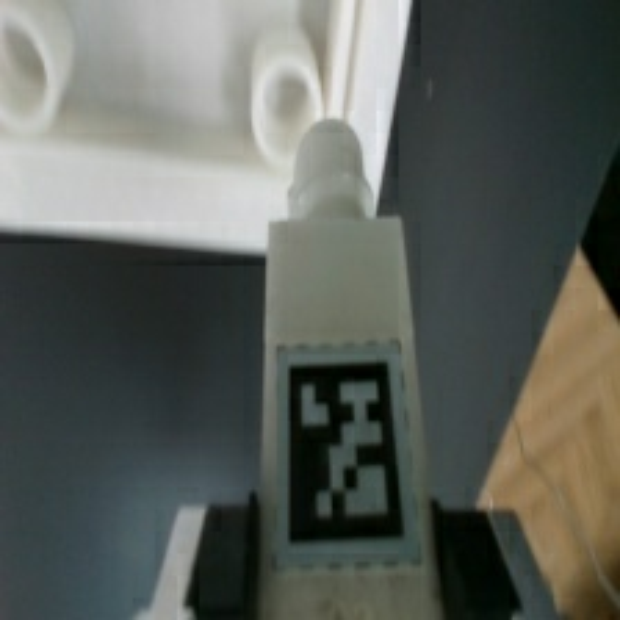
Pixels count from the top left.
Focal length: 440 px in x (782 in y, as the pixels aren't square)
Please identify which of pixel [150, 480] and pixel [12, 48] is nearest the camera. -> pixel [12, 48]
